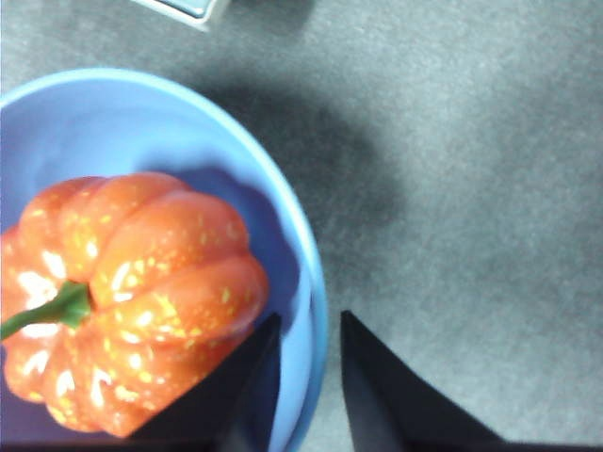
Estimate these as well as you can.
Relative to the camera, is point (60,411) nearer than point (491,314)? Reply YES or NO.
Answer:
YES.
Tell me the distance between the camera and point (522,156).
Answer:
About 14.2 cm from the camera.
Between point (278,159) and point (249,428), which is at greater depth?
Answer:
Point (278,159).
Let me know the depth of point (399,133).
Answer:
It's 15.1 cm away.
Tell me how far into the scene point (119,57) sits, measured from the camera.
Answer:
About 17.7 cm.
